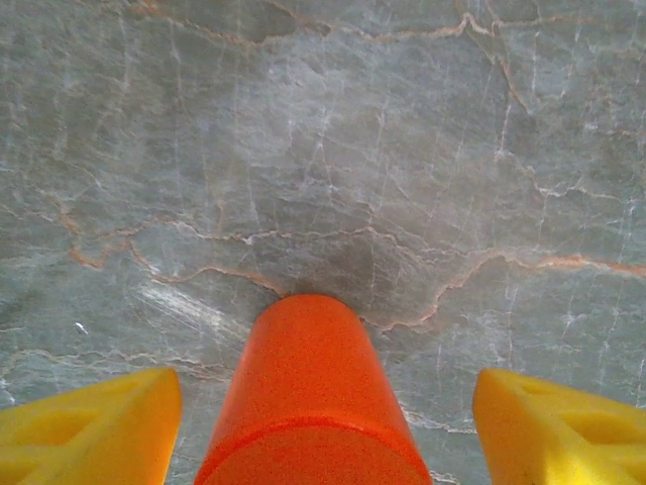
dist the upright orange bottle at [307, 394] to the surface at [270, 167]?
About 10.0 centimetres.
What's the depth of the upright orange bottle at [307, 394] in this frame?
Around 8.0 centimetres.
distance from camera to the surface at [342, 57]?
Roughly 15.4 centimetres from the viewpoint.
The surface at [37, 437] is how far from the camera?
That's 6.9 centimetres.
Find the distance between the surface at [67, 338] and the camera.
The surface at [67, 338] sits about 16.1 centimetres away.
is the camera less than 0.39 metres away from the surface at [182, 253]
yes
